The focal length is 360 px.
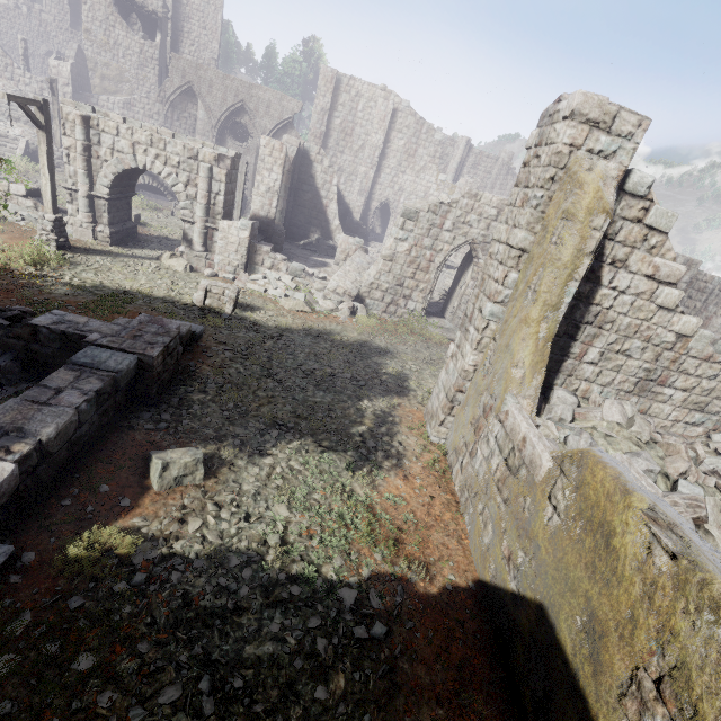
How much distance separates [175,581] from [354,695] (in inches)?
97.8

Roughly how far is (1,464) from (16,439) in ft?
1.53

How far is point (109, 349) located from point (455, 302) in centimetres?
1464

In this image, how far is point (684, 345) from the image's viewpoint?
802cm

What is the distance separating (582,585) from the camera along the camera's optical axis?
148 inches

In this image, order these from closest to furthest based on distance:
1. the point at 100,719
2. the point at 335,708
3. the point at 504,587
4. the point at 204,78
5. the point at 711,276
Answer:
the point at 100,719 < the point at 335,708 < the point at 504,587 < the point at 711,276 < the point at 204,78

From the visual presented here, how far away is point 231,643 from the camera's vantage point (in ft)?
13.4

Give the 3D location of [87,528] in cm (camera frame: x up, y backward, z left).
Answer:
(-224, -479, 363)

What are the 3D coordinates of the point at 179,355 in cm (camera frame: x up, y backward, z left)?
(11, -806, 404)

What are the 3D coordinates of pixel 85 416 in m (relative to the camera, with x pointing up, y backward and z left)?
(-0.86, -5.58, 4.26)

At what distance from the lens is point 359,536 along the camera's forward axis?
580 centimetres

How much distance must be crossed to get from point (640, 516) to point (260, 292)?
47.4ft

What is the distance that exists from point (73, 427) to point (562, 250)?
805cm

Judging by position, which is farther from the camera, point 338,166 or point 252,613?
point 338,166

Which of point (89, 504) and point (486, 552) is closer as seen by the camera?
point (89, 504)

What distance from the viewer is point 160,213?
23172 mm

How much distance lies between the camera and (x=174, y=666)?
3768 millimetres

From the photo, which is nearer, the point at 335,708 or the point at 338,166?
the point at 335,708

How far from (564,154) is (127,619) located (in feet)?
30.1

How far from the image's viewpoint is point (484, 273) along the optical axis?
8062 mm

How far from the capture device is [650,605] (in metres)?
3.05

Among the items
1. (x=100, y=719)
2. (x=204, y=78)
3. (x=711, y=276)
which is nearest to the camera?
(x=100, y=719)

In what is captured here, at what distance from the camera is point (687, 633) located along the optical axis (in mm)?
2738
